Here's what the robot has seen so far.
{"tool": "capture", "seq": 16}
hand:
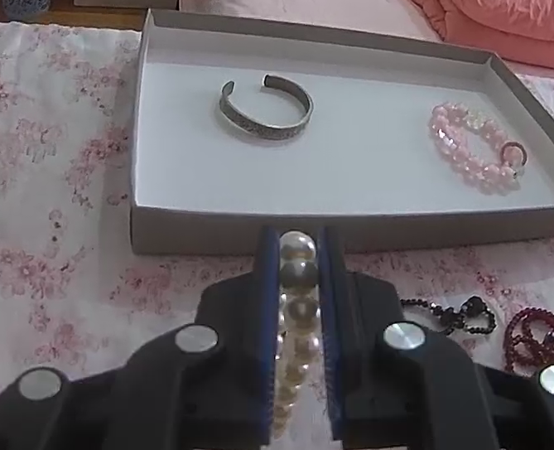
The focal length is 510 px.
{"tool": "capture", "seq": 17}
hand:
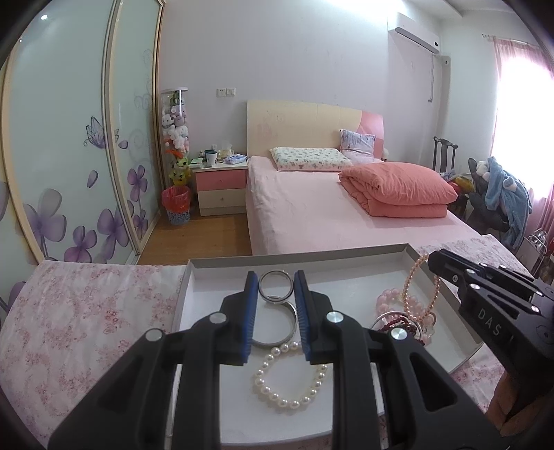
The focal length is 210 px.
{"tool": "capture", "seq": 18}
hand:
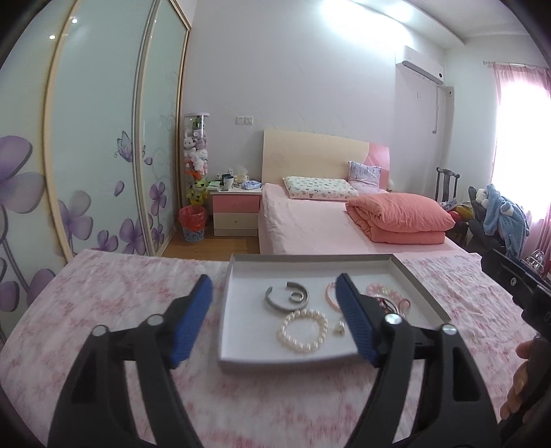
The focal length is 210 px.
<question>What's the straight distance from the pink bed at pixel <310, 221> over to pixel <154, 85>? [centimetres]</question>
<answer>157</answer>
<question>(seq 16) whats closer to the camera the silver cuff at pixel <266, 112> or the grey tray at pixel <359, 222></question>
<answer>grey tray</answer>
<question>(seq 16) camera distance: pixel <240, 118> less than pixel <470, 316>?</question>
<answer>no</answer>
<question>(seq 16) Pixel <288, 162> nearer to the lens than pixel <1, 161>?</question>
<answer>no</answer>
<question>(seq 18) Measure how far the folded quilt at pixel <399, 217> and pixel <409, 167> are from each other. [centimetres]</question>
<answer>179</answer>
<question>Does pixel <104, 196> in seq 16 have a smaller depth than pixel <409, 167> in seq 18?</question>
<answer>yes</answer>
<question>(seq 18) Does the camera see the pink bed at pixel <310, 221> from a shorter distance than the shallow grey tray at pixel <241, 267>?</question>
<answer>no</answer>
